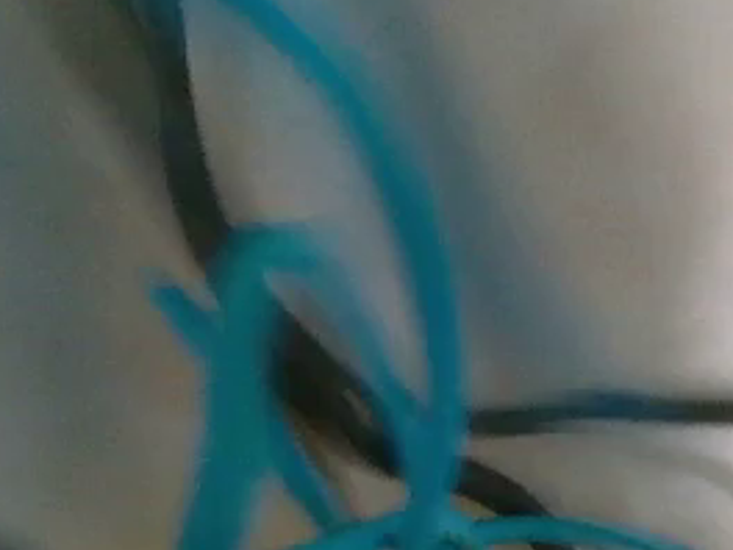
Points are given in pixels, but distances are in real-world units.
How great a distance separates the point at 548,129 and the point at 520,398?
0.02 metres

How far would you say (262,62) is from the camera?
6.0 centimetres

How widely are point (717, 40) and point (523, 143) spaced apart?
1.3 cm

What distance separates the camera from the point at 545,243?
6.9 centimetres

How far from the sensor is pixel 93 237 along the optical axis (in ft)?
0.21

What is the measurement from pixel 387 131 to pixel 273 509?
0.105ft

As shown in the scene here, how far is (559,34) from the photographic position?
61 mm

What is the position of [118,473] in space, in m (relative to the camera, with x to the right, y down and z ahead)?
(-0.017, 0.014, 0.077)

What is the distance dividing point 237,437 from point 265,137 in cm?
2.3

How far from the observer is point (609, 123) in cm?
6.4

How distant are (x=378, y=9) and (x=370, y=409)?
29 mm

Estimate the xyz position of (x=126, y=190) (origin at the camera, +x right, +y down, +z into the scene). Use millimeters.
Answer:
(-14, -5, 64)

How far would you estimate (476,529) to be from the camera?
84mm

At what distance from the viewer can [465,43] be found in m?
0.06

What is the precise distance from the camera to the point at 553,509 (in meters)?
0.08

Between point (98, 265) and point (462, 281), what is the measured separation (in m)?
0.02

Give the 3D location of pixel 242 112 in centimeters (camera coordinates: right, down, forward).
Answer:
(-0.7, -0.9, 6.2)

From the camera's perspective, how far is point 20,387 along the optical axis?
0.234ft
